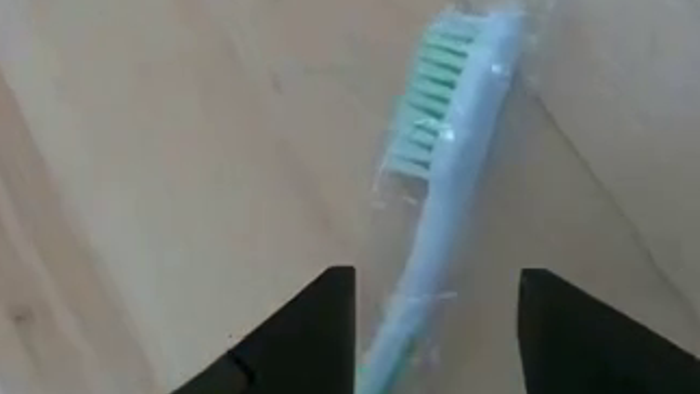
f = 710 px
please estimate depth for the green toothbrush at pixel (x=434, y=206)
Use cm.
It's about 12 centimeters away.
